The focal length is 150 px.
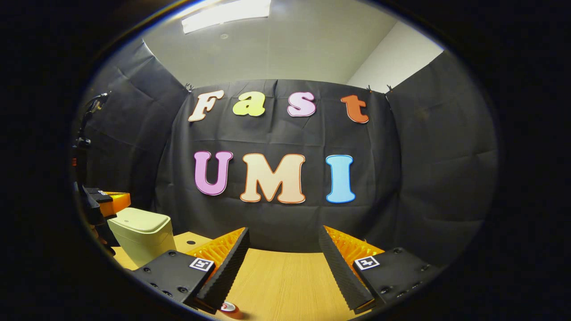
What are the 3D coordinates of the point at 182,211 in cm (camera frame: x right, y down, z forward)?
(-68.2, 28.3, 80.4)

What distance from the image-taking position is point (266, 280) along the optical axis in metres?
0.45

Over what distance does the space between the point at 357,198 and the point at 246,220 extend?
25.23 inches

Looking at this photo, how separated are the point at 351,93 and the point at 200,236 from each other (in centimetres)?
162.6

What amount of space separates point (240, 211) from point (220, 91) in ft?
3.45

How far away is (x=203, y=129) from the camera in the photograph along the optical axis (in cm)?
87.8

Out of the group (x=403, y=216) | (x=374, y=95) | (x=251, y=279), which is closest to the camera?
(x=251, y=279)

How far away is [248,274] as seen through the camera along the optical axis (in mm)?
479

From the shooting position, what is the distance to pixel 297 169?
789mm

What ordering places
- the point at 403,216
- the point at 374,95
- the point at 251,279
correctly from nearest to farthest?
the point at 251,279 → the point at 403,216 → the point at 374,95

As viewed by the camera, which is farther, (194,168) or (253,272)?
(194,168)

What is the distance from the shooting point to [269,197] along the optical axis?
2.538 ft

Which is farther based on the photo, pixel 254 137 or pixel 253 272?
pixel 254 137

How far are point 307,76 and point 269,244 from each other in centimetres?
287.2

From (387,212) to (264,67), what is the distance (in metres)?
2.69

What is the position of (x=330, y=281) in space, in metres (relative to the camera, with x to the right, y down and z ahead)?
(0.200, 0.507, 0.426)

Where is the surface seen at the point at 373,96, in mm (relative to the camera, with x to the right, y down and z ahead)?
(773, -755, 896)

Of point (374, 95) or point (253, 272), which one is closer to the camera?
point (253, 272)

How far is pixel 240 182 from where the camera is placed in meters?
0.80

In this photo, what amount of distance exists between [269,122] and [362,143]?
1.980 feet

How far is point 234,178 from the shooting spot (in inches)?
31.83

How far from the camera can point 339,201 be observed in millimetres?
749

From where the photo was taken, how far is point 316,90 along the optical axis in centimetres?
91.9
